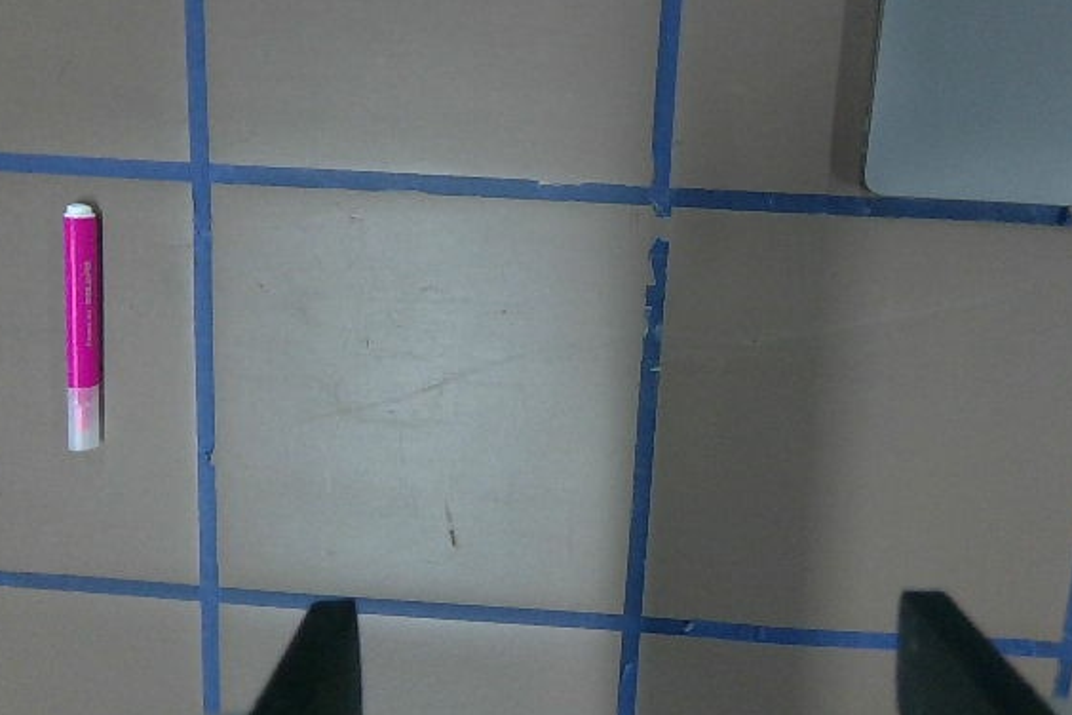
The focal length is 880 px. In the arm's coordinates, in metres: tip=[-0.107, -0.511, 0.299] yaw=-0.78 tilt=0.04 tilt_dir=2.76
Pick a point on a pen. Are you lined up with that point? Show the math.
Pen: at (82, 328)
Where the gripper would land: (606, 330)
Gap right in the image ≈ -0.281 m
Gap up in the image ≈ 0.006 m
Image right, in the arm's axes = (cos(yaw), sin(yaw)) = (cos(-0.78), sin(-0.78)) = (0.711, -0.703)
Image up, in the arm's axes = (-sin(yaw), cos(yaw)) = (0.703, 0.711)
Move = gap right × image right + gap up × image up = -0.281 × (0.711, -0.703) + 0.006 × (0.703, 0.711) = (-0.196, 0.202) m
Target = tip + move = (-0.107, -0.511) + (-0.196, 0.202) = (-0.303, -0.309) m
Distance to move = √((-0.196)² + 0.202²) = 0.281 m
Lined up (within 0.02 m)? 0.281 ≥ 0.02, so no
